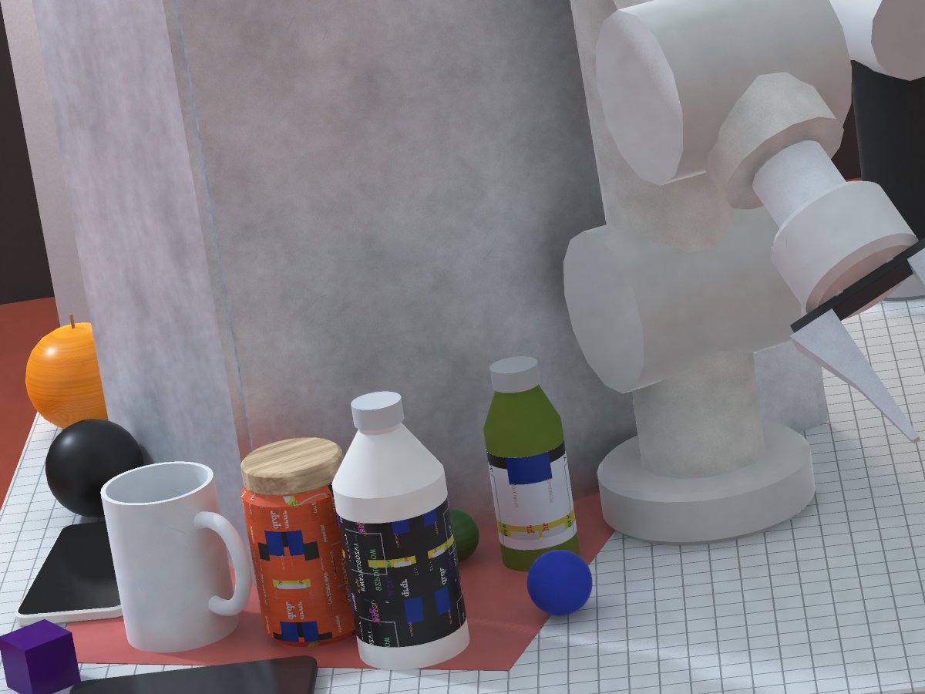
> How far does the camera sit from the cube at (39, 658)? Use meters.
2.31 metres
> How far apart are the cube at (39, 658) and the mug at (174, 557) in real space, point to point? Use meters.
0.10 metres
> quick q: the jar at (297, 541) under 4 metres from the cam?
Yes
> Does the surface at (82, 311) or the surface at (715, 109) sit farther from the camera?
The surface at (82, 311)
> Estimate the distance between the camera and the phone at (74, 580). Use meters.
2.47 metres
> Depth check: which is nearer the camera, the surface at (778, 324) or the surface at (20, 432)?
The surface at (778, 324)
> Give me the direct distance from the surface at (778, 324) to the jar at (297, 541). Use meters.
0.34 metres
